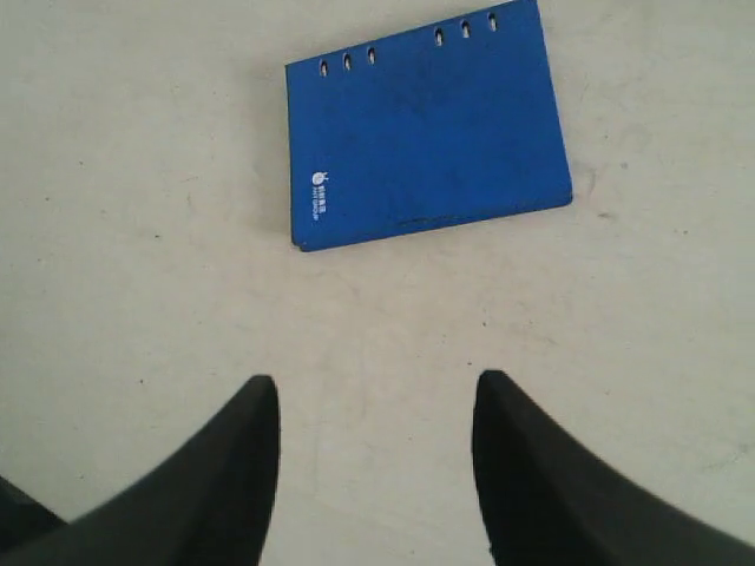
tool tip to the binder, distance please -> 12.1 inches
